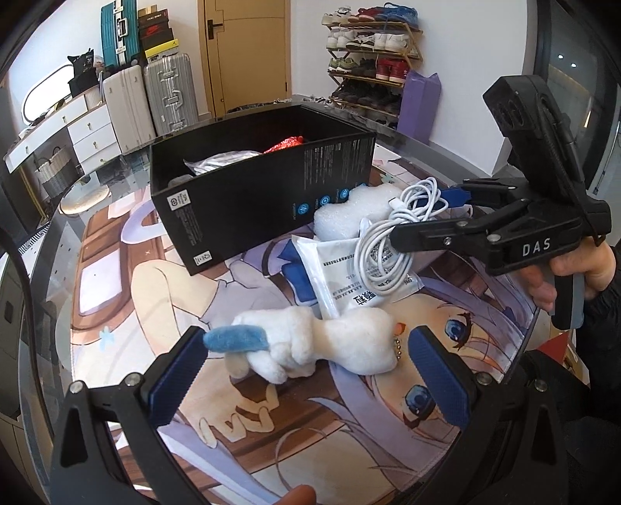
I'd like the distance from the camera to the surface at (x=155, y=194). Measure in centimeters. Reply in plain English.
10.6 cm from the camera.
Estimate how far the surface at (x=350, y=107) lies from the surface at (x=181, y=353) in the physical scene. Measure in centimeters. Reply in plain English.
About 191.2 cm apart.
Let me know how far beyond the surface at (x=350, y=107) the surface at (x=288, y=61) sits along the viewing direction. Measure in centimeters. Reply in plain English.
The surface at (x=288, y=61) is 32.0 cm farther back.
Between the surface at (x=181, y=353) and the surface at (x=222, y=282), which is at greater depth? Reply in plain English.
The surface at (x=222, y=282) is more distant.
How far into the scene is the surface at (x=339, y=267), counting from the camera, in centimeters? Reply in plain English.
The depth is 14.1 cm.
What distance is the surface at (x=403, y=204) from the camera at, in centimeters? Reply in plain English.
Depth: 15.5 cm.
